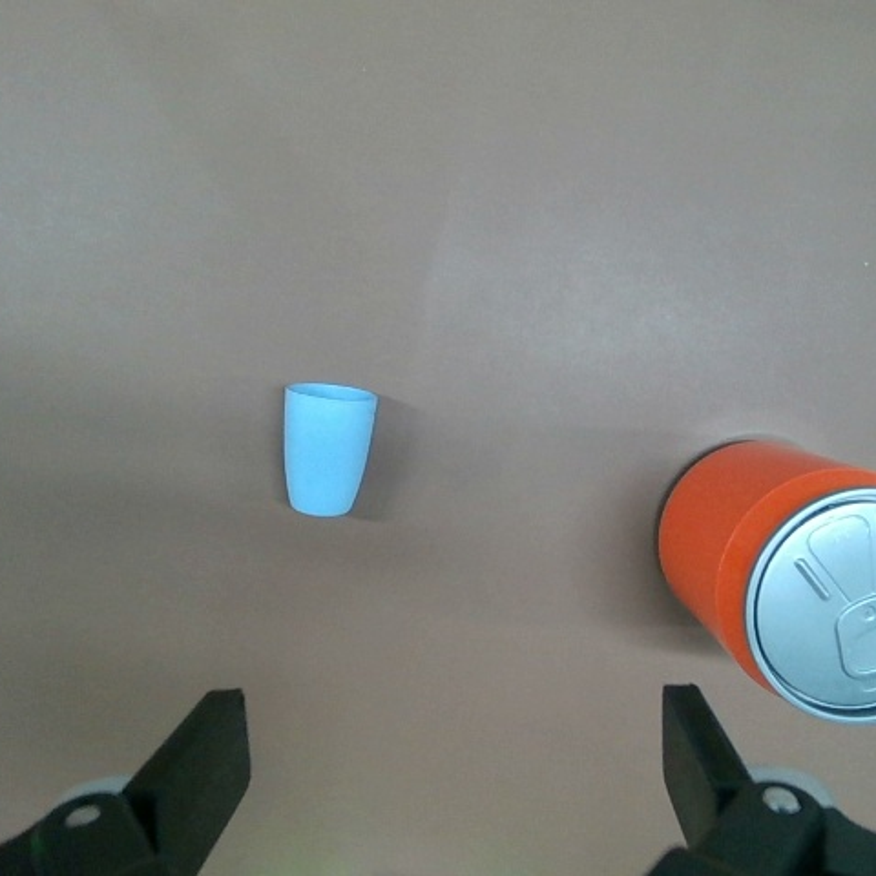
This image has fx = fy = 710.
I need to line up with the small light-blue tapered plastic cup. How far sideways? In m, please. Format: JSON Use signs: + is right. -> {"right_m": -0.13}
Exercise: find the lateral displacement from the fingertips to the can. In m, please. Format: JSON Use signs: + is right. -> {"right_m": 0.24}
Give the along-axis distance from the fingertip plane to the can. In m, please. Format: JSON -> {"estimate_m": 0.30}
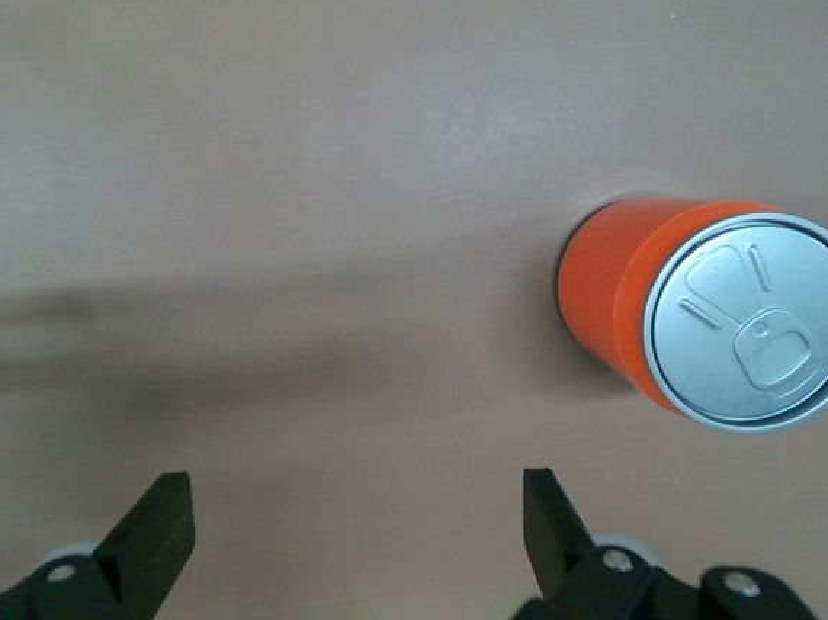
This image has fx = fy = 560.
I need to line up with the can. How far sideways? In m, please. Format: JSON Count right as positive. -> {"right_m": 0.25}
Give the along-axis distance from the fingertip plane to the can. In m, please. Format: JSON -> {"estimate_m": 0.25}
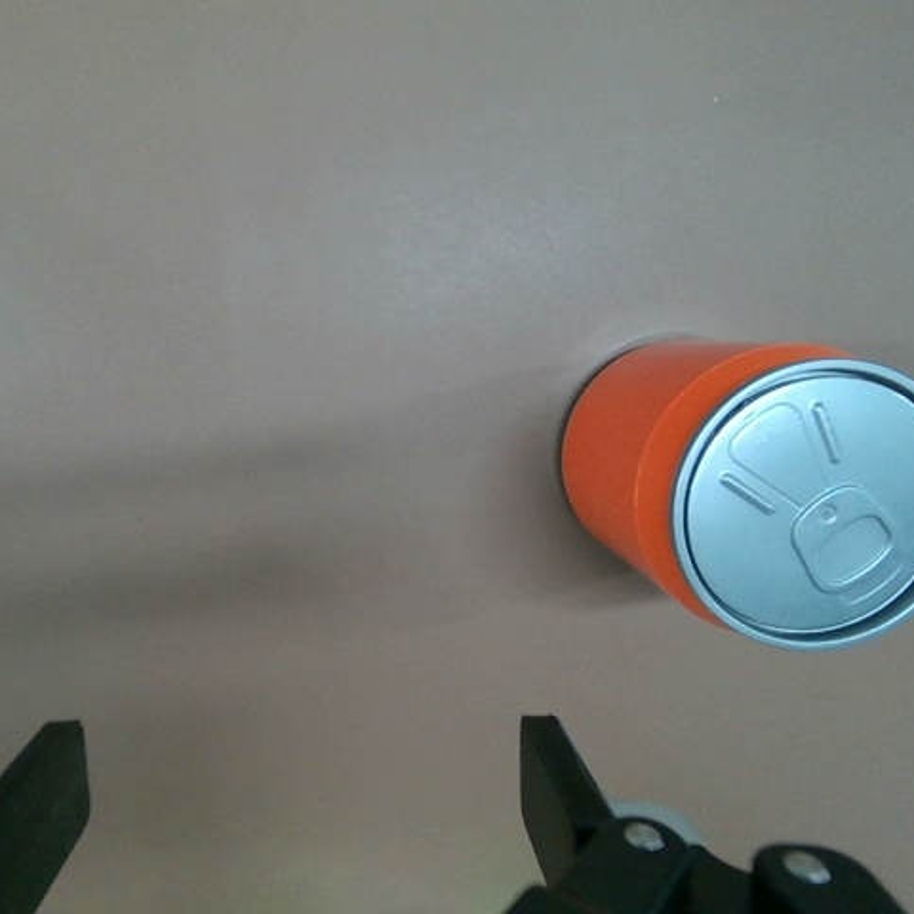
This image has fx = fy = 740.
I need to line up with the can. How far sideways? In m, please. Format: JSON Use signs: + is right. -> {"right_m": 0.25}
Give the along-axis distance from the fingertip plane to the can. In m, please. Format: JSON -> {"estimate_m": 0.24}
